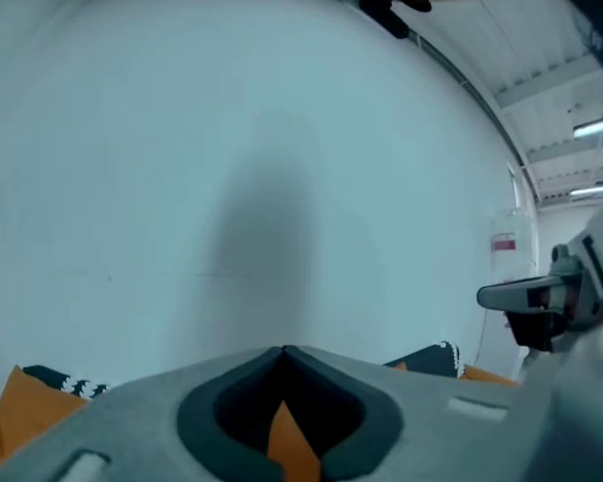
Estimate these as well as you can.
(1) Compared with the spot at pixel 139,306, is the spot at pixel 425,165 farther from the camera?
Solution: yes
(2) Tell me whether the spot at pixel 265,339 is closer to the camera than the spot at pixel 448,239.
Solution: yes
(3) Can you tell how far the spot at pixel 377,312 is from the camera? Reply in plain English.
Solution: The camera sees the spot at pixel 377,312 at a depth of 0.521 m.
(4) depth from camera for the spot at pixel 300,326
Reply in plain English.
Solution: The camera sees the spot at pixel 300,326 at a depth of 0.431 m.
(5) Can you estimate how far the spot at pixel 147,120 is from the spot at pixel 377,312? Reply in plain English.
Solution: As the crow flies, the spot at pixel 377,312 to the spot at pixel 147,120 is 0.849 m.
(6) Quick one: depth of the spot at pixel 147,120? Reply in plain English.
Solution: Seen from the camera, the spot at pixel 147,120 lies at a depth of 0.344 m.
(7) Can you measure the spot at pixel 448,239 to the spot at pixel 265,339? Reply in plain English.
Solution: Taking depth into account, the spot at pixel 448,239 and the spot at pixel 265,339 are 0.831 m apart.
